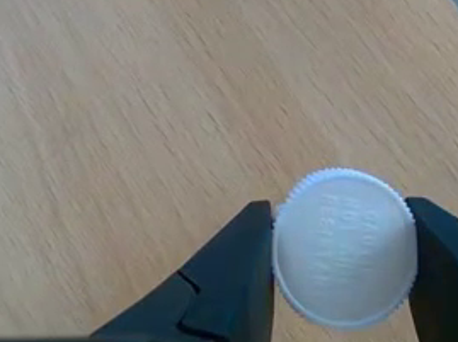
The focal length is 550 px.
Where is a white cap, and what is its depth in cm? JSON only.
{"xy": [344, 223], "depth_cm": 9.4}
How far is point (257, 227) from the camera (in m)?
0.091
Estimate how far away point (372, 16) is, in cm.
17.1
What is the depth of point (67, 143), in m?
0.152
